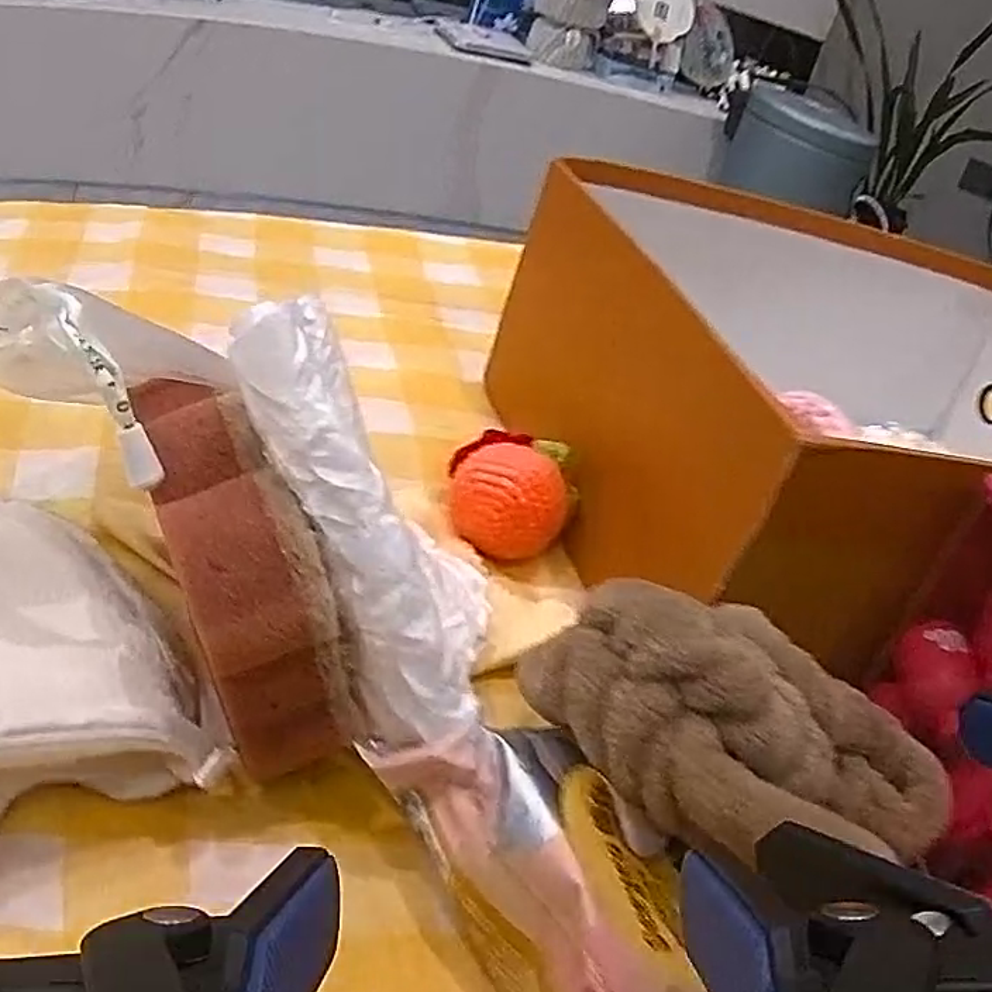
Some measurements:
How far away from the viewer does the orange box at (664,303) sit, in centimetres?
33.2cm
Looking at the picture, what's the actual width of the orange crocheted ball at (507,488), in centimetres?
4.4cm
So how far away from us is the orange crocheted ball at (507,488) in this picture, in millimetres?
367mm
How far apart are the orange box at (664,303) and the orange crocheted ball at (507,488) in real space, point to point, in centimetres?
8.5cm
